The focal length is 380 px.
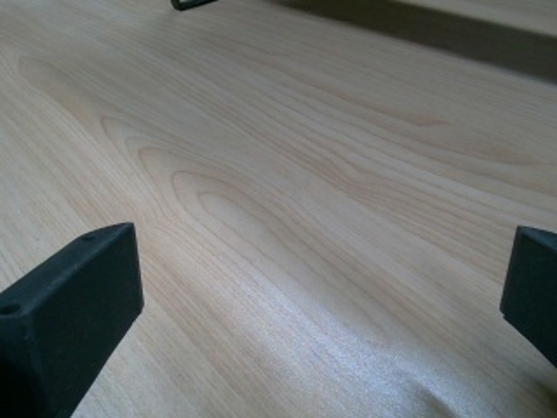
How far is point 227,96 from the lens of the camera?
1.122ft

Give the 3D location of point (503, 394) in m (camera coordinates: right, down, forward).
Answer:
(0.096, 0.079, 0.158)

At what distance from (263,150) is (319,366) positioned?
0.540 ft

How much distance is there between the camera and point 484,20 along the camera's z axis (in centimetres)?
45.9

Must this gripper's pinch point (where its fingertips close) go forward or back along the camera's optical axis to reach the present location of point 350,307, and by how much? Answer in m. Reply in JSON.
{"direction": "forward", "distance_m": 0.078}

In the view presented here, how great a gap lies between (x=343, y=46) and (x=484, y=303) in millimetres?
322

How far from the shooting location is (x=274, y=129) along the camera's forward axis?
303 mm

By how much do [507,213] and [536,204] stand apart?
24mm

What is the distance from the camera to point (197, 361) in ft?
0.567

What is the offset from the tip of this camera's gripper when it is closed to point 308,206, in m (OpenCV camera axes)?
(0.008, -0.008, 0.129)

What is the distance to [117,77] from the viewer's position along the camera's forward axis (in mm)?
374

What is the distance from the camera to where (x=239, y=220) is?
0.771 ft

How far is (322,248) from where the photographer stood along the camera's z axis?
0.218 metres

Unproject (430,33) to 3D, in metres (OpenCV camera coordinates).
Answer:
(0.177, -0.203, 0.432)

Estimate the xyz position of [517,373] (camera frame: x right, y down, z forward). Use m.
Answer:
(0.106, 0.073, 0.164)

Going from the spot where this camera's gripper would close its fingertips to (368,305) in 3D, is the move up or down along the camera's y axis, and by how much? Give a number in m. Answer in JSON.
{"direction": "down", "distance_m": 0.042}

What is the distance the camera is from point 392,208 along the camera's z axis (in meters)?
0.239

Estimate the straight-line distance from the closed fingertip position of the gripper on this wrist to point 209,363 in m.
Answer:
0.097

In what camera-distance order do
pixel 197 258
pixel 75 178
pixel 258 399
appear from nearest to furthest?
pixel 258 399 < pixel 197 258 < pixel 75 178

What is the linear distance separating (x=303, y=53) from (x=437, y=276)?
29.1 centimetres

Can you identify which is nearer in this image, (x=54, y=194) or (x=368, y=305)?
(x=368, y=305)

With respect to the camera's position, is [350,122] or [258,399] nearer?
[258,399]

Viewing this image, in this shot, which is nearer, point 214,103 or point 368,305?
point 368,305

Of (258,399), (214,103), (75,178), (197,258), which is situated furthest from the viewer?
(214,103)

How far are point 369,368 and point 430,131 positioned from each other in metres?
0.201

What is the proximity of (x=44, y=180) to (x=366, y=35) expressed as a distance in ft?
1.186

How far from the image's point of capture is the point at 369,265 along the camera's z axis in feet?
0.683
